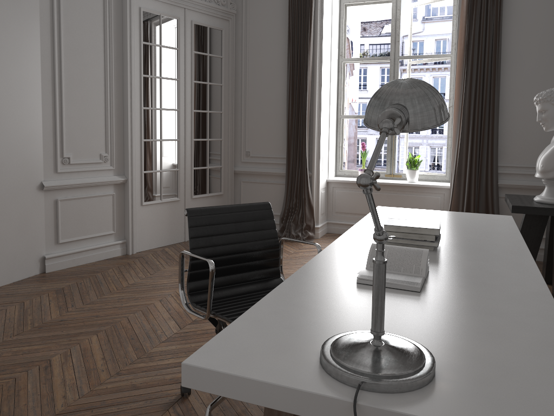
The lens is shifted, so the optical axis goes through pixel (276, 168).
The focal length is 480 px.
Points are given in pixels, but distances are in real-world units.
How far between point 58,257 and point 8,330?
4.37 feet

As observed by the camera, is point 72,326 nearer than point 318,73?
Yes

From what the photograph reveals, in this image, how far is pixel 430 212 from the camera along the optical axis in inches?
130

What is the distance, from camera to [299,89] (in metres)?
5.70

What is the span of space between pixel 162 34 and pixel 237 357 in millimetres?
4505

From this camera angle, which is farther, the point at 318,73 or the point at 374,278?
the point at 318,73

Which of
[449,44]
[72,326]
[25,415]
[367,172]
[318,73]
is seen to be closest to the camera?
[367,172]

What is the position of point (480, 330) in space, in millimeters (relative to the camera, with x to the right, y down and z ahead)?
(570, 453, 1342)

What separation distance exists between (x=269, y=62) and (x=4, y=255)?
355 centimetres

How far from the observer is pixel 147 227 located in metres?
5.09

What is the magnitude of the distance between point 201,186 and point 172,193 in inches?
17.6

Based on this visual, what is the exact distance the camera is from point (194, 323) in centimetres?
321

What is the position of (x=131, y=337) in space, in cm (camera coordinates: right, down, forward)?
(-90, 105, 298)

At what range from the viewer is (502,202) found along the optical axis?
502 cm

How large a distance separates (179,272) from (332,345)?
1210mm

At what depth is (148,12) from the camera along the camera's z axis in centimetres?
493

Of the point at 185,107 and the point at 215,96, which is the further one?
the point at 215,96

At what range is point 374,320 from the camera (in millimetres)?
1130

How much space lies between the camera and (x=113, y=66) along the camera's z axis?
15.5 feet

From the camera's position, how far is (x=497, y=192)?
498cm

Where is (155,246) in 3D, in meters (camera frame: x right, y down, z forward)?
(-1.32, 0.84, 5.20)

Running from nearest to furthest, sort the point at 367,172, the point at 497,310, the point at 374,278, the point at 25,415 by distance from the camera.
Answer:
the point at 367,172 < the point at 374,278 < the point at 497,310 < the point at 25,415

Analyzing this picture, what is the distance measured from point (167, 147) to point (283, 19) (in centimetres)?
210
